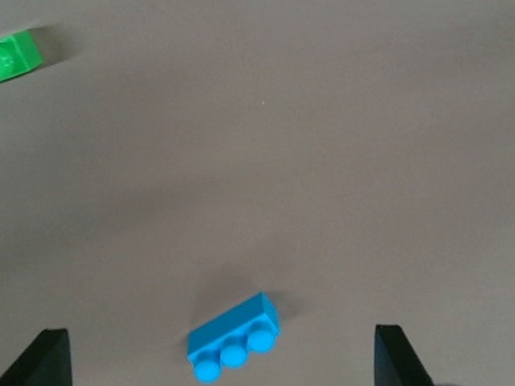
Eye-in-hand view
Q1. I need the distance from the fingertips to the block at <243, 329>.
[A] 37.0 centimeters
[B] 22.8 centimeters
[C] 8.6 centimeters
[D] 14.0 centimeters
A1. [A]

